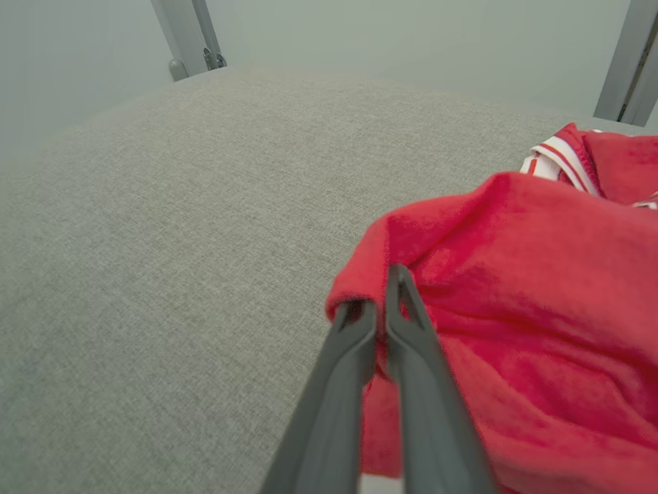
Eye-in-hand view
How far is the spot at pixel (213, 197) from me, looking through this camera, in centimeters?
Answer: 25.2 cm
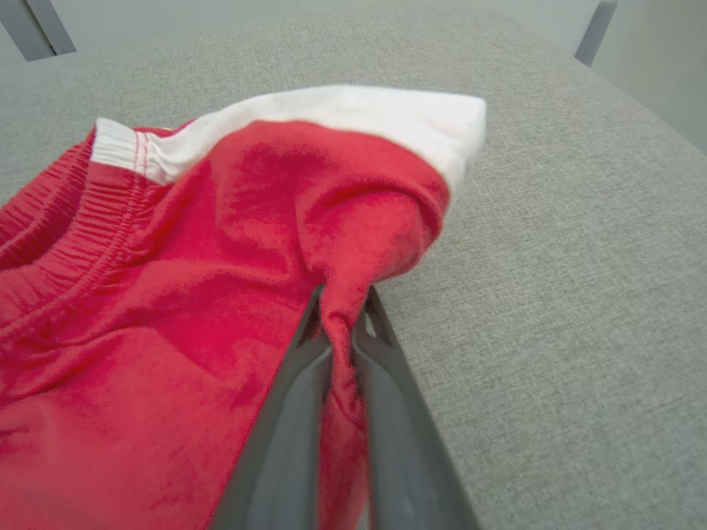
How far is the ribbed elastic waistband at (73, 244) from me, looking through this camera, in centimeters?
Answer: 11.8 cm
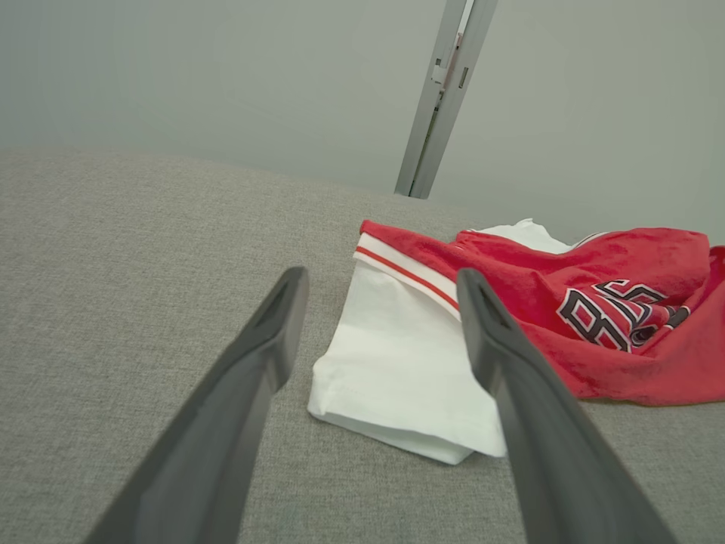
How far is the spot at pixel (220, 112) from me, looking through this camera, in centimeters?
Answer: 65.3 cm
